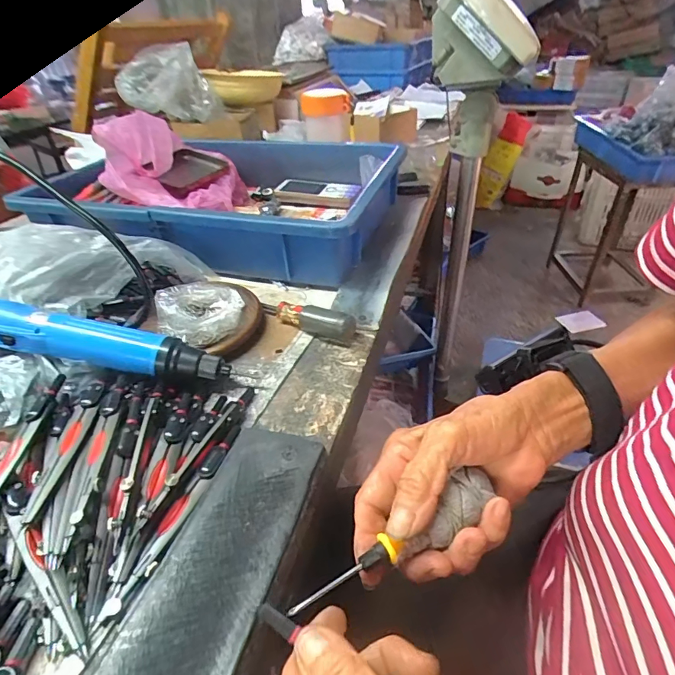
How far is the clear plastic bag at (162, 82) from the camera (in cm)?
83.3
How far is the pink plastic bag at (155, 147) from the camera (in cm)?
59.4
